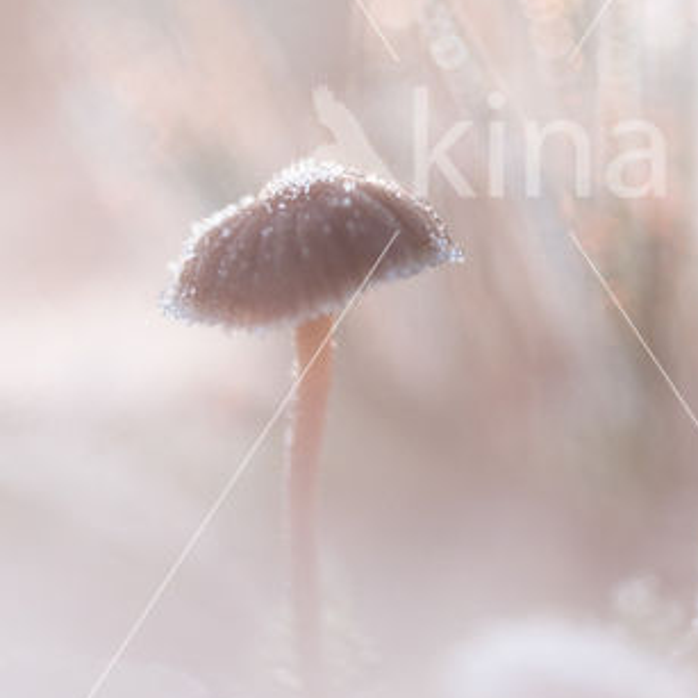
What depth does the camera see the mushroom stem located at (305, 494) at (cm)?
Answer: 13.7cm
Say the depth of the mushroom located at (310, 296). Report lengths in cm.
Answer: 13.2cm
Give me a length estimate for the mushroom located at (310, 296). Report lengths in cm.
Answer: 3.3cm
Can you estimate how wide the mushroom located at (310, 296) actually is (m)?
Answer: 0.019m
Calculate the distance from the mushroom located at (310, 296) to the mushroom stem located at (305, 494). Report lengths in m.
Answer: 0.014m
